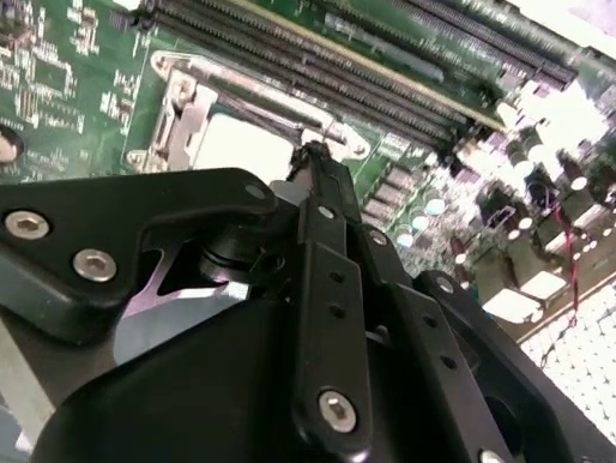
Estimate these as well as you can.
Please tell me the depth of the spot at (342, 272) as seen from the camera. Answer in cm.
9.8 cm
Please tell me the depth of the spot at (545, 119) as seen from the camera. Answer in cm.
20.2 cm
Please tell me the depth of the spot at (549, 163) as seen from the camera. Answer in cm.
21.7 cm
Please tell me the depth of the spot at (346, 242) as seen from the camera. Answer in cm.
12.8 cm
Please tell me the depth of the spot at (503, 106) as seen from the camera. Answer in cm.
17.7 cm
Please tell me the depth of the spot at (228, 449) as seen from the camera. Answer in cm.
6.2 cm
